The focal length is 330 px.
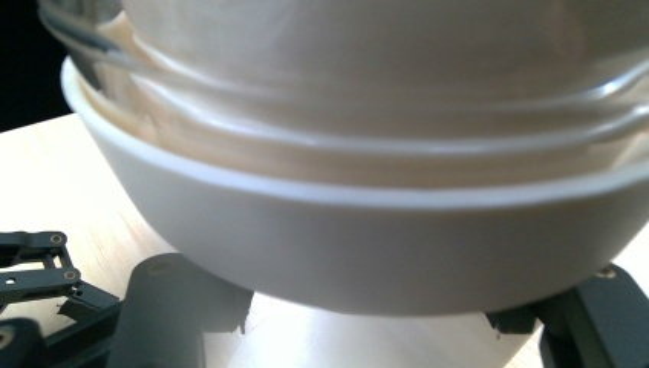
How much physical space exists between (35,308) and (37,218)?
131mm

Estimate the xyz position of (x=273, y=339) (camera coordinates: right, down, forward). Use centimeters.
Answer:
(-3.1, 9.4, 20.0)

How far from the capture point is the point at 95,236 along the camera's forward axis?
26.5 cm

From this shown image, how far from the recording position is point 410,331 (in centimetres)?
20.7

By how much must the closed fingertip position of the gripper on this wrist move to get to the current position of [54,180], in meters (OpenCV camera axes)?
(-0.268, -0.010, 0.205)

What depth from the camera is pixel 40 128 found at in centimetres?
39.1

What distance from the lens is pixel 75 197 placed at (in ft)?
0.986

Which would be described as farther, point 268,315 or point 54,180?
point 54,180

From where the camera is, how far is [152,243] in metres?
0.262

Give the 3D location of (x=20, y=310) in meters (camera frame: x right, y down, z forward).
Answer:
(-0.167, 0.070, 0.182)

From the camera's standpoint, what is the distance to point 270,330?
0.674 feet

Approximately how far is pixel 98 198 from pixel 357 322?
0.254 meters

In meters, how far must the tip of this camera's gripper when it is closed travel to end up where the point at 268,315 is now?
0.138

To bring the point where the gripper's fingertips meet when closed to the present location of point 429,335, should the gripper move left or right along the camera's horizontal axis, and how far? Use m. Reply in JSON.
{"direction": "right", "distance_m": 0.057}

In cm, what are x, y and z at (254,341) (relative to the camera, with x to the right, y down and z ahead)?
(-4.2, 9.5, 20.1)

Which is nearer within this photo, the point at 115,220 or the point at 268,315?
the point at 268,315

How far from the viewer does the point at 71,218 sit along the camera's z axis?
280 millimetres

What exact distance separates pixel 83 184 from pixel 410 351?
320 millimetres

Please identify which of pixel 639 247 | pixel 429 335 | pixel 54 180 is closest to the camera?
pixel 429 335

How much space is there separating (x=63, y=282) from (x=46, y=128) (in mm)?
305

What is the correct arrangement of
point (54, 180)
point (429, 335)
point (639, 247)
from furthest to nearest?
point (54, 180) → point (639, 247) → point (429, 335)

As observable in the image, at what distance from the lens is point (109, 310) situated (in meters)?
0.182

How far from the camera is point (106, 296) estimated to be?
19.1 cm

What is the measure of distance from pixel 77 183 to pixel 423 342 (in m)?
0.332

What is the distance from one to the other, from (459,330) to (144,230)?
0.810ft

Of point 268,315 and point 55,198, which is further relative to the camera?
point 55,198
